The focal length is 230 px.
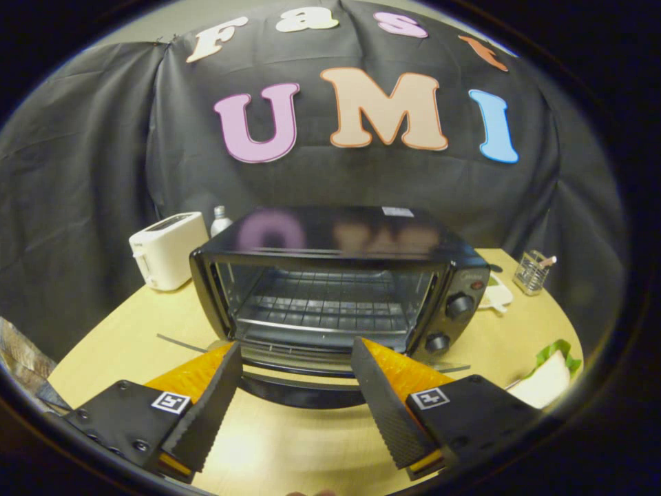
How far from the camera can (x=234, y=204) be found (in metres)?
0.72

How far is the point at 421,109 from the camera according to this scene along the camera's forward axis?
507 mm

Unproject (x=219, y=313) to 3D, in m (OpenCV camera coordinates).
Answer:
(-0.143, 0.098, 0.259)

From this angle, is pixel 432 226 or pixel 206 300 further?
pixel 432 226

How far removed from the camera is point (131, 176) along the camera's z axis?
0.54m

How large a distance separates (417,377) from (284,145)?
69.9 centimetres

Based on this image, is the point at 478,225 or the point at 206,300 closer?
the point at 206,300

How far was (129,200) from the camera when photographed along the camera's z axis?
0.56 meters

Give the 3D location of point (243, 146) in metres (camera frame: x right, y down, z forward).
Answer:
(-0.265, -0.377, 0.613)

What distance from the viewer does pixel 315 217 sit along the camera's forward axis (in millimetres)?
329

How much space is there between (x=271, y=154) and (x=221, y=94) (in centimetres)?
32.6

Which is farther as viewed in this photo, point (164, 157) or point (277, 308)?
point (164, 157)

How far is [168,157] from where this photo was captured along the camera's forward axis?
61.0 cm

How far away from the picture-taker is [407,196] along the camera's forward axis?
66.3 centimetres

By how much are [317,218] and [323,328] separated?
0.18m

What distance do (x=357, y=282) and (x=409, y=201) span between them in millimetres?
411

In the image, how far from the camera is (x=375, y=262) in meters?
0.21

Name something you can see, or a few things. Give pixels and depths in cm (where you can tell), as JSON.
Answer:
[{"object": "white pop-up toaster", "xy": [166, 249], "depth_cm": 39.6}, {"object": "small bottle", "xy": [219, 221], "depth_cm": 45.4}, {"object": "wire holder", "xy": [531, 271]}, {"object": "wire rack", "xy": [323, 307]}, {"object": "black toaster oven", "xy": [337, 276]}]
